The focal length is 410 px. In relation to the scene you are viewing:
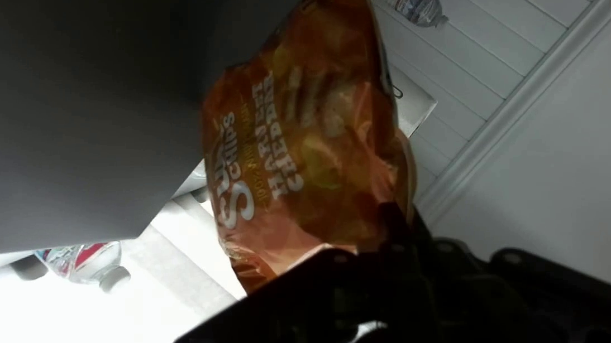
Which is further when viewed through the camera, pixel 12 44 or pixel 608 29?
pixel 608 29

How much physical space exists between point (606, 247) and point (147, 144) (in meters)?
1.351

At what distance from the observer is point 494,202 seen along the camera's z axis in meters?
1.277

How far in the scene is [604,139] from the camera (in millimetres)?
1098

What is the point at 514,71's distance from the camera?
1169 mm

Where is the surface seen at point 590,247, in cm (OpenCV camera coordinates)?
(84.7, 22.8, 117.9)

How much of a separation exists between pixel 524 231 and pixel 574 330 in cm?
131.8

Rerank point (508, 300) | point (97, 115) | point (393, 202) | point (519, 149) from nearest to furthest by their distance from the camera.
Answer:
point (508, 300), point (393, 202), point (97, 115), point (519, 149)

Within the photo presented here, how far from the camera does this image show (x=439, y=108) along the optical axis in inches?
50.98

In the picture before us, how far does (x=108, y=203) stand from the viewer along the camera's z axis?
27.0cm

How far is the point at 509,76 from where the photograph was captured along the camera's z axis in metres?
1.178

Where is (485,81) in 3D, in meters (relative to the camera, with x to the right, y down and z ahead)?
(0.539, -0.270, 1.212)

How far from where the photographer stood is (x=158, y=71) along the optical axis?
0.218 meters

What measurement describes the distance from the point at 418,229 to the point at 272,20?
0.600 feet

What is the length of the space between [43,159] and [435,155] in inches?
49.50

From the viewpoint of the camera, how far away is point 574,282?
104 millimetres

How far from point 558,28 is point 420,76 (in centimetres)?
39.1

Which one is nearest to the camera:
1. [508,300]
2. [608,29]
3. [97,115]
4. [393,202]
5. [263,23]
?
[508,300]

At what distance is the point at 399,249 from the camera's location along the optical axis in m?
0.124

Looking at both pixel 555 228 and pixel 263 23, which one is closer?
pixel 263 23

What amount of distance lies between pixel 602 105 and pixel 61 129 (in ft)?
4.231

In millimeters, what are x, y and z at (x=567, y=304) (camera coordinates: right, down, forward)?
(67, 34, 102)

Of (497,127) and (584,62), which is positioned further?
(497,127)
